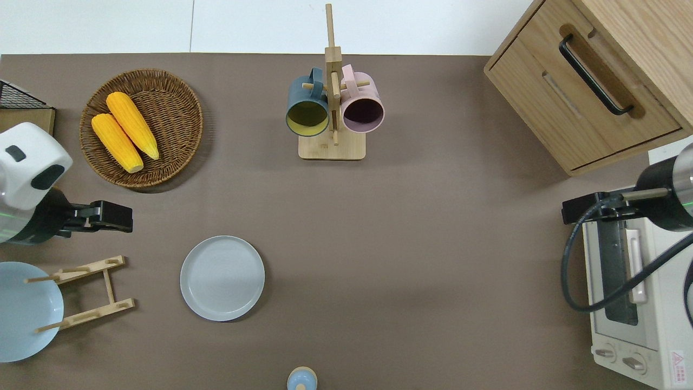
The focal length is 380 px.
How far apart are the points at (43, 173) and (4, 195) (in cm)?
3.7
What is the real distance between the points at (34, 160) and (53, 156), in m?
0.015
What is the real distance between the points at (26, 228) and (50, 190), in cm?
5.0
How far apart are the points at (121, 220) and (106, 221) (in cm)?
2.8
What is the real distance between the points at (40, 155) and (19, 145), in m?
0.021
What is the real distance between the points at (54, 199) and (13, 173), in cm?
7.6
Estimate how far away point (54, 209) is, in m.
0.418
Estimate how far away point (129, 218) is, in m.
0.529
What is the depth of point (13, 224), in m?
0.382
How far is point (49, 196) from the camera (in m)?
0.414
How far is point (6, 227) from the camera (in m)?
0.365
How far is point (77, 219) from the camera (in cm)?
44.7
